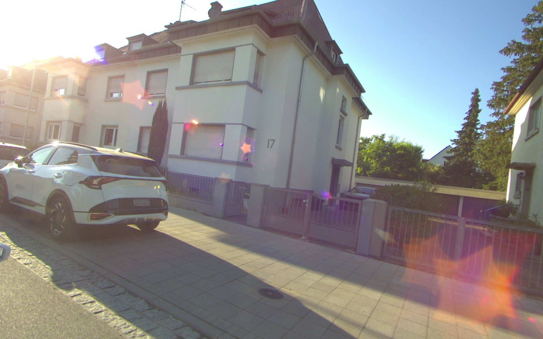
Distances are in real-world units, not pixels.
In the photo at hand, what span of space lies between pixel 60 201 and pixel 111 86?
1626 cm

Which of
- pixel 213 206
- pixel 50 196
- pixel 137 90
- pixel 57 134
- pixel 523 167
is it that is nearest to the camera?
pixel 50 196

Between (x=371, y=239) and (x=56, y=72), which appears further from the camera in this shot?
(x=56, y=72)

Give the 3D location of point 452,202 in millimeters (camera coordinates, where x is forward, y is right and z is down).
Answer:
(21099, 13554, 1818)

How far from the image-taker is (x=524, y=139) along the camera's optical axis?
45.1ft

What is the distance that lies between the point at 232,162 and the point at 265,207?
367 cm

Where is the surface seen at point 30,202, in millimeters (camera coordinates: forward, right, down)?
(5290, -4592, 467)

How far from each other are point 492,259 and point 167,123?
545 inches

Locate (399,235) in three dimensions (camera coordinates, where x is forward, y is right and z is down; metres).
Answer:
(7.59, 3.44, 1.54)

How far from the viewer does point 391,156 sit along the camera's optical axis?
114 ft

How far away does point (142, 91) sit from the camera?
1606 centimetres

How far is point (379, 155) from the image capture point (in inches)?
1369

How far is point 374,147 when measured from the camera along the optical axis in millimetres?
35498

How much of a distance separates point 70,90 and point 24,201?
16702 mm

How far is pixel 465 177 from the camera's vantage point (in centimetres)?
3535

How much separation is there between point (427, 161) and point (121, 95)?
199 feet

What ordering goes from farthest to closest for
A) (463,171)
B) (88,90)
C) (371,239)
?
(463,171) → (88,90) → (371,239)

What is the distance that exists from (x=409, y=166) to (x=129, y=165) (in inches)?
1475

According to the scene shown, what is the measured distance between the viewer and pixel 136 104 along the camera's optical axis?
1623 centimetres

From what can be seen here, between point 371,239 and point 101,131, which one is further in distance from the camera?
point 101,131

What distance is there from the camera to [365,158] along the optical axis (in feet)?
119

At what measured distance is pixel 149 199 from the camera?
205 inches

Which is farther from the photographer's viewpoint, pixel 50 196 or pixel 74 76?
pixel 74 76
